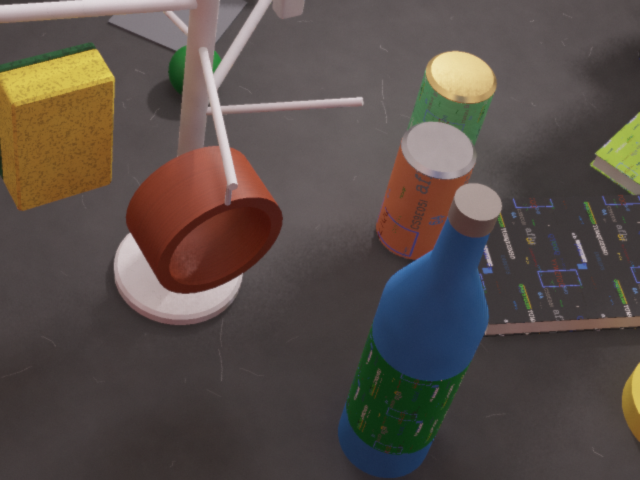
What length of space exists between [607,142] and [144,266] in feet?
1.617

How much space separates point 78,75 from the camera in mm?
740

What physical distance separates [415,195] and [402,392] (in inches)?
8.92

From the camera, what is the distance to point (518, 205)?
3.635 ft

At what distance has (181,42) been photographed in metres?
1.199

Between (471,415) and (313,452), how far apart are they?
142 millimetres

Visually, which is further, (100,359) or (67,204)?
(67,204)

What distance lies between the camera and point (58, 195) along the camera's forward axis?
0.804 metres

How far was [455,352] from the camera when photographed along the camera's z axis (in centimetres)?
79.1

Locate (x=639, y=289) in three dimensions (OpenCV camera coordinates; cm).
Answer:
(29.2, 4.5, 106.7)

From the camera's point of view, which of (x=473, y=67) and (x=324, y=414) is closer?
(x=324, y=414)

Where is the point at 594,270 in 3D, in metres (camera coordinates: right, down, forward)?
(0.252, 0.028, 1.073)

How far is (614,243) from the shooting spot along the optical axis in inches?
43.18

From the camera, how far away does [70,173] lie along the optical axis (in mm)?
793

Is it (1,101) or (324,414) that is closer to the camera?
(1,101)

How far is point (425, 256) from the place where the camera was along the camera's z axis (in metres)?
0.781

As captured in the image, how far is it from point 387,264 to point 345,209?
7.1 cm
